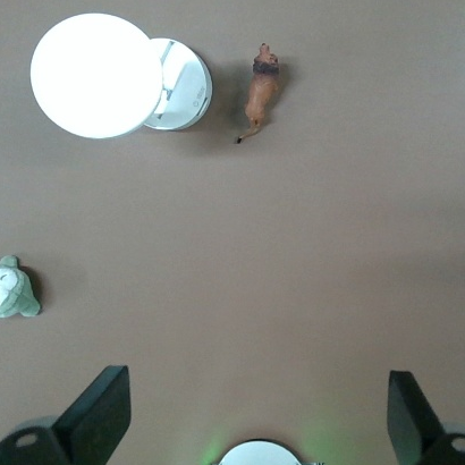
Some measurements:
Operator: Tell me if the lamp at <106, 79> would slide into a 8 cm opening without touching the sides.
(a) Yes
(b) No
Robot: b
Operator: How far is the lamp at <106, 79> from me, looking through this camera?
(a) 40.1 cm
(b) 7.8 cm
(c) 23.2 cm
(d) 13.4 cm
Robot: a
